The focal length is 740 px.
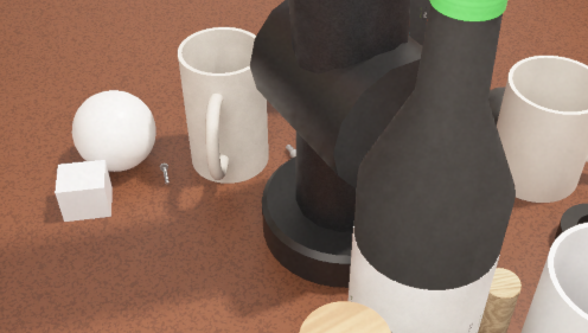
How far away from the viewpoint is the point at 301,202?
1.768 feet

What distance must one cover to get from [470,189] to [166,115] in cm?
42.1

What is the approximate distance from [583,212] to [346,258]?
0.651 ft

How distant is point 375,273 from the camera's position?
36.0 centimetres

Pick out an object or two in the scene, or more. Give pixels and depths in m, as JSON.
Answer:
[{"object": "bottle", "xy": [438, 197], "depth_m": 0.318}, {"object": "mug", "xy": [553, 135], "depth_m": 0.552}]

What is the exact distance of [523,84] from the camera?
605 mm

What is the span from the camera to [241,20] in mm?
807

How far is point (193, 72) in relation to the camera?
0.55 meters

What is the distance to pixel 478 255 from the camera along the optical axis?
1.106 feet

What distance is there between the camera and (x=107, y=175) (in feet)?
1.95

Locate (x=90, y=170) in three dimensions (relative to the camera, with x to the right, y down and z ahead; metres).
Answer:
(-0.159, 0.003, 0.585)

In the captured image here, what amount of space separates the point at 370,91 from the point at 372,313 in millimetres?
202

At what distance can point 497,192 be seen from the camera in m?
0.33

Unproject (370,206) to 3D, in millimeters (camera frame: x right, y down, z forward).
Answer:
(35, 19, 339)
